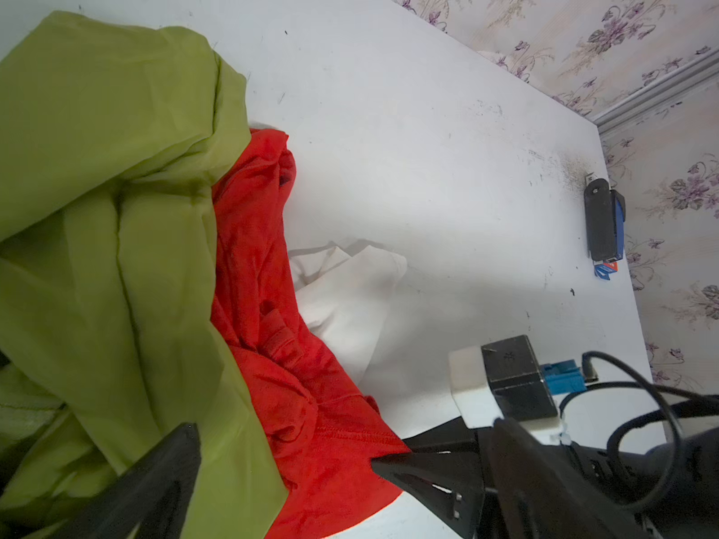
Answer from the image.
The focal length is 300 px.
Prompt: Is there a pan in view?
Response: Nope.

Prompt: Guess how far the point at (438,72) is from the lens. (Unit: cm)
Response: 47.1 centimetres.

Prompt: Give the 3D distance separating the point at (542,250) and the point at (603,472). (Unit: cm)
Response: 36.7 centimetres.

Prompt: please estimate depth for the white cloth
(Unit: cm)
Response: 28.5 centimetres.

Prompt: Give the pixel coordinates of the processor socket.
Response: I can't tell, because I don't see any processor socket.

